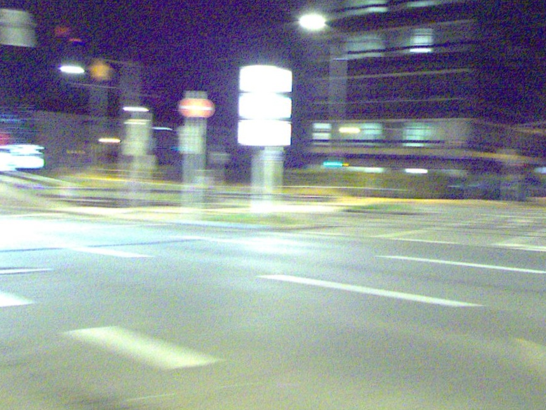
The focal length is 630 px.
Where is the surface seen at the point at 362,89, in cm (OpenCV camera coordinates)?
(794, -987, 5495)

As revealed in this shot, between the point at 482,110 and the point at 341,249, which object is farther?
the point at 482,110

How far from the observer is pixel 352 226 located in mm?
16891

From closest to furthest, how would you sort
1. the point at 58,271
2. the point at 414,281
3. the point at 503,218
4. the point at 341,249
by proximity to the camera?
the point at 414,281 → the point at 58,271 → the point at 341,249 → the point at 503,218

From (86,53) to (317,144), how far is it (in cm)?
3093

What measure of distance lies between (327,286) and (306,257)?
2703mm

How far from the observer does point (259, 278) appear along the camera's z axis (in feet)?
27.5

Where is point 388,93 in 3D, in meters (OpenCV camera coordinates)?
(10.14, -9.32, 53.90)

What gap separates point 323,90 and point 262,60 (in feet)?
131

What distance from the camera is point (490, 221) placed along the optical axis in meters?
18.9

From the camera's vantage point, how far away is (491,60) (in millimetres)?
52062

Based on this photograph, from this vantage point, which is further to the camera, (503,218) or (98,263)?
(503,218)

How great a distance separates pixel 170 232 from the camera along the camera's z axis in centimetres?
1510

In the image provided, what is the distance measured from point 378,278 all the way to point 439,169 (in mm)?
40313

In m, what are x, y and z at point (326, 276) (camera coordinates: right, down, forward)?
(0.74, 0.93, 8.58)

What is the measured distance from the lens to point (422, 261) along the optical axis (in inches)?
394

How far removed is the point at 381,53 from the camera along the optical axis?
5429 centimetres

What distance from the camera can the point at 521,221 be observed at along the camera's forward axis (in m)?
18.8

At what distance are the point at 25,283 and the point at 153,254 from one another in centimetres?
308

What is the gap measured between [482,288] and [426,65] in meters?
46.7

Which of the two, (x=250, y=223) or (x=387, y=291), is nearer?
(x=387, y=291)

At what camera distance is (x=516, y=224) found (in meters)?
17.7

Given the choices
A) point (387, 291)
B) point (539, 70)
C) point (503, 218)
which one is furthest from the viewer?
point (539, 70)
